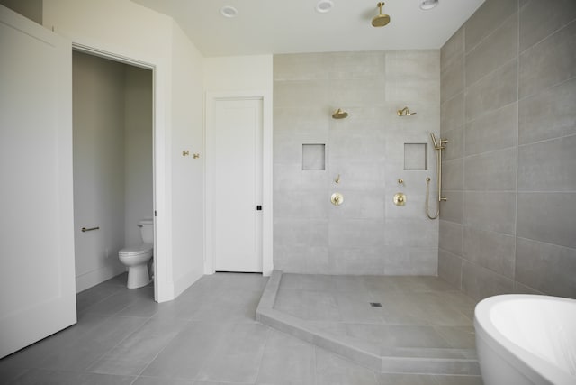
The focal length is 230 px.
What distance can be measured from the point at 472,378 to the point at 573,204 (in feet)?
3.87

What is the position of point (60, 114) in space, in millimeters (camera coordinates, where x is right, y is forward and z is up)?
(-1686, 1713, 581)

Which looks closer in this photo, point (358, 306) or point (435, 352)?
point (435, 352)

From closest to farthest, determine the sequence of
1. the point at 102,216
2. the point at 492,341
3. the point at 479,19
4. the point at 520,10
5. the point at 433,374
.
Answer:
the point at 492,341
the point at 433,374
the point at 520,10
the point at 479,19
the point at 102,216

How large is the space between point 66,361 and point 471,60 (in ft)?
12.8

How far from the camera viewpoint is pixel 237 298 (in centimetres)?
225

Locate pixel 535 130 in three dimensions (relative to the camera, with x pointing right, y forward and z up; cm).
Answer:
(170, 158, 43)

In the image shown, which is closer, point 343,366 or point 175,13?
point 343,366

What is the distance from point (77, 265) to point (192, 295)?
4.10ft

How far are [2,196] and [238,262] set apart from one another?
2.08 metres

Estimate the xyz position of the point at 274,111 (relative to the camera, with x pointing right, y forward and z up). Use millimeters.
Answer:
(-168, 2779, 975)

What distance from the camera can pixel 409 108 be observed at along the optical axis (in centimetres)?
269

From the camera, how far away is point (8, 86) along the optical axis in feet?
4.78

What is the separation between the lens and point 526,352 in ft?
2.31

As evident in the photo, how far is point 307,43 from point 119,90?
7.83 feet

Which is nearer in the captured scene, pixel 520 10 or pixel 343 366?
pixel 343 366

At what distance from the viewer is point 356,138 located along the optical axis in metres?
2.72

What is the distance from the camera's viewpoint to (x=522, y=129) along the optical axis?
1.68 meters

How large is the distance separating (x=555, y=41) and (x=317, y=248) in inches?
97.7

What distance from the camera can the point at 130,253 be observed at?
234cm

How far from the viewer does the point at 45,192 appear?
1.63 metres

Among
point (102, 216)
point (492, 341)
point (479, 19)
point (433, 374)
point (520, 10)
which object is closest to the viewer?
point (492, 341)

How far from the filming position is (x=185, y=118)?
2477 millimetres
